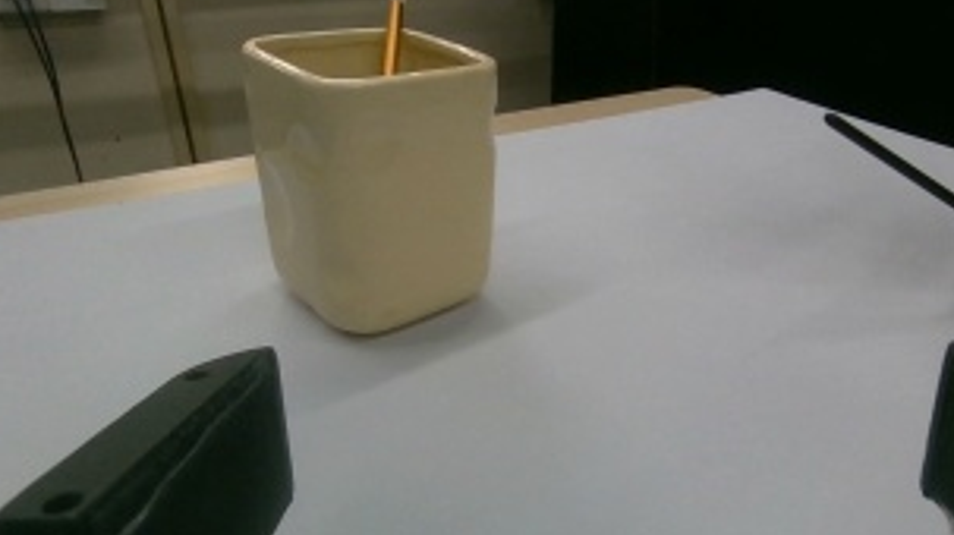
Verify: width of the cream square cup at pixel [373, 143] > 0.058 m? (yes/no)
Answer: yes
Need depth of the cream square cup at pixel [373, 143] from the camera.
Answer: The cream square cup at pixel [373, 143] sits about 9.6 in away.
